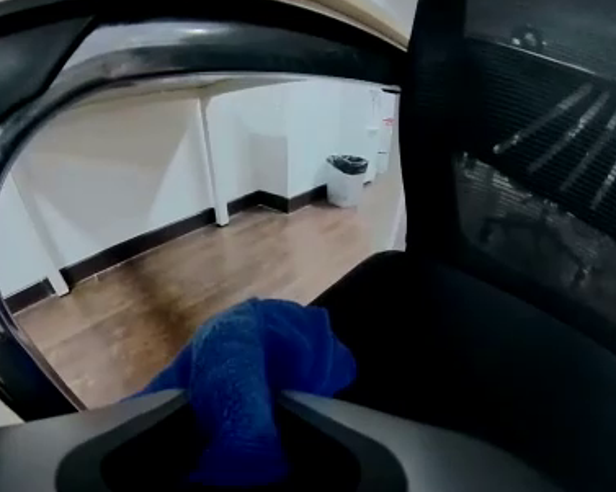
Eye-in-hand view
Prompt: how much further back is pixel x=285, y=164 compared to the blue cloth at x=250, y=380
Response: 51.0 inches

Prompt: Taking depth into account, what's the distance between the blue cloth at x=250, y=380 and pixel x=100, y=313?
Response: 38.9 inches

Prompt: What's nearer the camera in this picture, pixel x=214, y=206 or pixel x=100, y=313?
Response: pixel x=100, y=313

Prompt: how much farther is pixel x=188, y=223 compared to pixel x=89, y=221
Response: 16.7 inches

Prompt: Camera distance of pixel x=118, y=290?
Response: 32.0 inches

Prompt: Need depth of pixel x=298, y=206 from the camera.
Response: 62.1 inches

